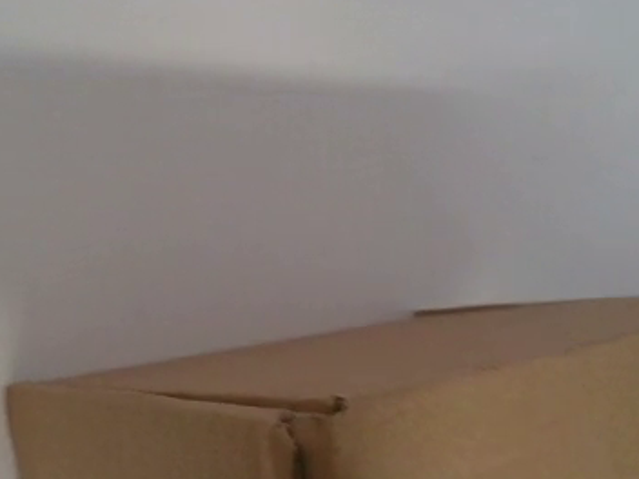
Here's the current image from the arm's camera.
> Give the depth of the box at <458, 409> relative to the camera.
Its depth is about 4.1 in.
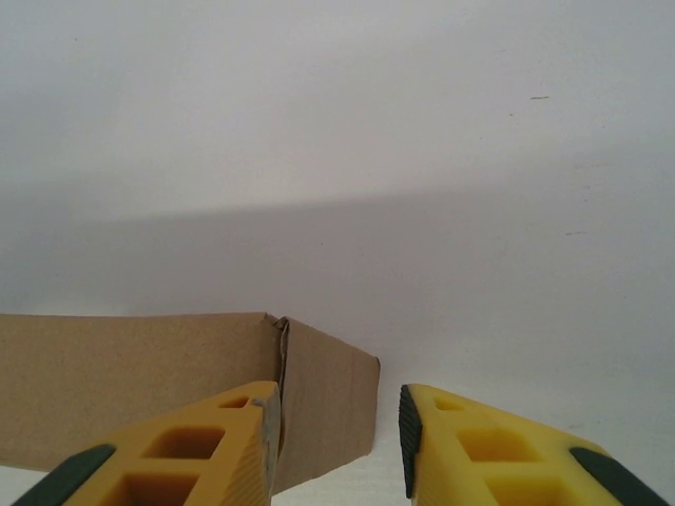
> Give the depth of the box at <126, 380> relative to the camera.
Its depth is about 4.6 in.
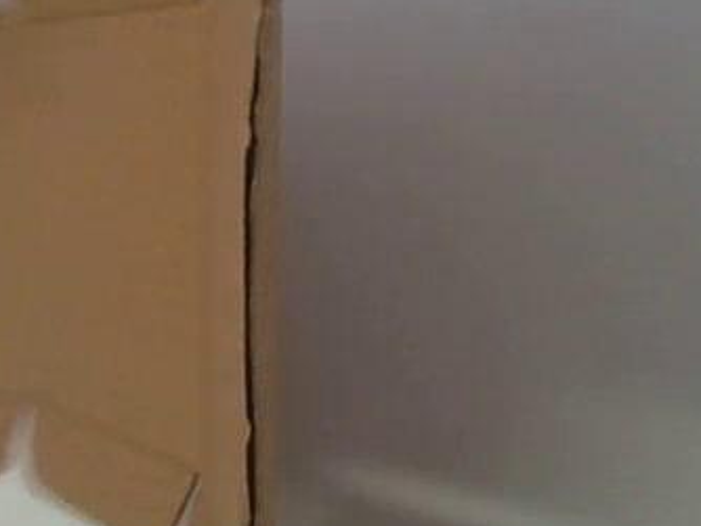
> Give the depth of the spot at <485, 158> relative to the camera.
Its depth is about 8.9 in.
